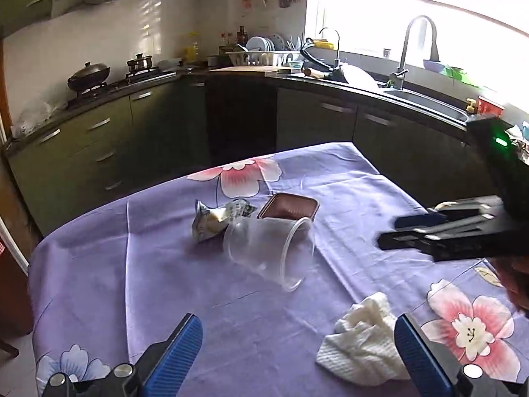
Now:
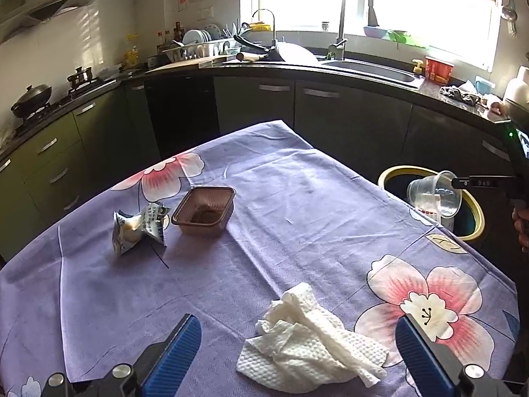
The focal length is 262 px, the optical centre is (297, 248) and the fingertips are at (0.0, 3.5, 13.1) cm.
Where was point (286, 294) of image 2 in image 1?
[368, 300]
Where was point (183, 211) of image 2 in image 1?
[267, 213]
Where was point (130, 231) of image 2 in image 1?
[215, 222]
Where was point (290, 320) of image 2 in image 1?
[369, 322]
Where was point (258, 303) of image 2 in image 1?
[337, 306]
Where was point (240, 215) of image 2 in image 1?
[319, 226]
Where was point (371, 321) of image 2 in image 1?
[429, 333]
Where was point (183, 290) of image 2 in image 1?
[266, 285]
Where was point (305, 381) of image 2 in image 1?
[377, 376]
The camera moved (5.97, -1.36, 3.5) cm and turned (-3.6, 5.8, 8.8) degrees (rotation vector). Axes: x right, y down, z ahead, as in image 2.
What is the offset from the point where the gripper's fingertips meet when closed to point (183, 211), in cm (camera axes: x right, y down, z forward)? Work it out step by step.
Match in image 1: (267, 213)
Lens distortion: too large to triangulate
Estimated depth ≈ 30.3 cm
Right of the camera ≈ -14.2 cm
Down from the camera ≈ -4.6 cm
From the fingertips = (right, down, depth) - fingertips = (-14.2, -4.6, 30.3) - (0.0, 3.5, 13.1) = (-14.2, -8.1, 17.2) cm
If I closed now, would that point be between the fingertips? no
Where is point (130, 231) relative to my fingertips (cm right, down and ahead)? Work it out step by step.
Match in image 1: (215, 222)
Lens distortion: too large to triangulate
Estimated depth ≈ 26.4 cm
Right of the camera ≈ -19.8 cm
Down from the camera ≈ -2.0 cm
From the fingertips = (right, down, depth) - fingertips = (-19.8, -2.0, 26.4) - (0.0, 3.5, 13.1) = (-19.8, -5.5, 13.3) cm
If I closed now, would that point be between the fingertips? no
